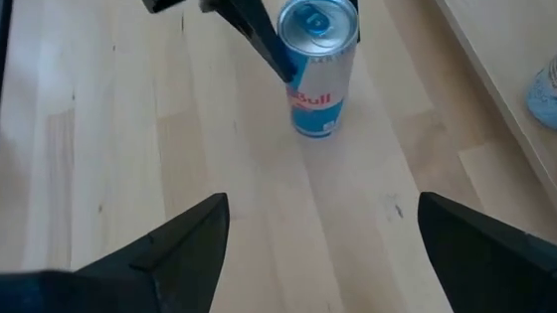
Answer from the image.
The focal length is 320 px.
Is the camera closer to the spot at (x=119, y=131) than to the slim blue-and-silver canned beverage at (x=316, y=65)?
no
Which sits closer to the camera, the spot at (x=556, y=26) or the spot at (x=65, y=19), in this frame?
spot at (x=556, y=26)
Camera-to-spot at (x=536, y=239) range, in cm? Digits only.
7.0
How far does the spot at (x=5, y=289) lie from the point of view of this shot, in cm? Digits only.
3.6
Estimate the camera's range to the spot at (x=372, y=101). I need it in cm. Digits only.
32.5
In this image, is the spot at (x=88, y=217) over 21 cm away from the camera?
yes
